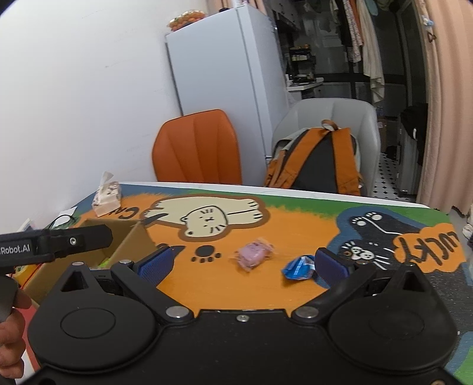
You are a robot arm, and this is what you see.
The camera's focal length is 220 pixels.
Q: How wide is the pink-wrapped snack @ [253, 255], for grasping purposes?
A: 3.8 cm
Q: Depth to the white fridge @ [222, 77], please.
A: 103.5 cm
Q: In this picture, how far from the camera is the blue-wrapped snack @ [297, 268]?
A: 27.6 cm
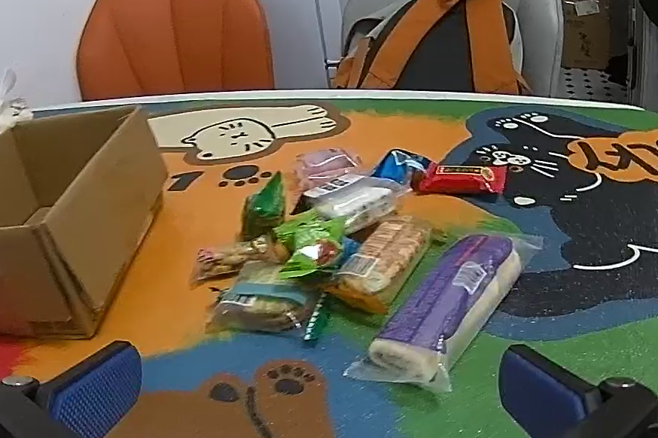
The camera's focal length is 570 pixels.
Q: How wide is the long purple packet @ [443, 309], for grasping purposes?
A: 4.5 cm
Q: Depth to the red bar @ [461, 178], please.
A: 46.2 cm
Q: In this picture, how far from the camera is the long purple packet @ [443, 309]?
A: 31.0 cm
